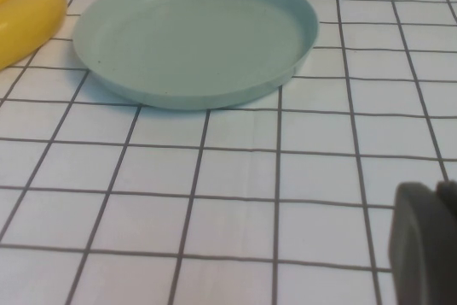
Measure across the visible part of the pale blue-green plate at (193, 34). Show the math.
Actual size ≈ 18.7 cm
Edges: (73, 40), (315, 40)
Apparent size = 315 - 73 = 242 px
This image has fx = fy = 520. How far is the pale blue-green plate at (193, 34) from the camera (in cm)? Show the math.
Distance = focal length × actual size / apparent size = 520 × 18.7 / 242 = 40.2 cm
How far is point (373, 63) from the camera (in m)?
0.402
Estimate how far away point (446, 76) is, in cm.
38.8
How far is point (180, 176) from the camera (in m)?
0.315
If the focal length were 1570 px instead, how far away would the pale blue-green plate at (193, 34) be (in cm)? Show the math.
Distance = focal length × actual size / apparent size = 1570 × 18.7 / 242 = 121.3 cm
